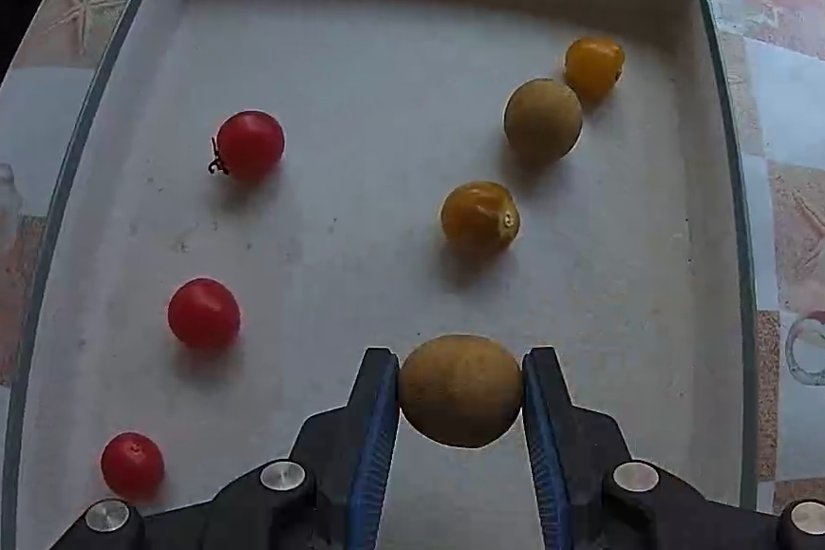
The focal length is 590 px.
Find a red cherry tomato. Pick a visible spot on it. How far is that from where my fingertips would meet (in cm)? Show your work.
Where the fingertips would meet: at (459, 367), depth: about 13.1 cm
Red cherry tomato: at (252, 142), depth: about 17.2 cm
Ahead = object depth - fingertip depth = 17.2 - 13.1 = 4.1 cm
Right of the fingertips: about -6.4 cm
Down from the fingertips: about -5.7 cm
Distance = sqrt(ahead^2 + right^2 + down^2) = sqrt(4.1^2 + (-6.4)^2 + (-5.7)^2) = 9.5 cm
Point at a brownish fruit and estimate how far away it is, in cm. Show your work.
Pixel: (478, 218)
Edge pixels: (440, 217), (518, 217)
Size in pixels = 518 - 440 = 78 px
Actual size: about 2.3 cm
Distance from the camera = focal length * actual size / size in pixels = 590 * 2.3 / 78 = 17.4 cm
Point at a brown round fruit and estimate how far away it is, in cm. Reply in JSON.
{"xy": [457, 386], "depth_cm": 10.6}
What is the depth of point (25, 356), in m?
0.129
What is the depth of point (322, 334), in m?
0.171
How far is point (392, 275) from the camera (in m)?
0.180
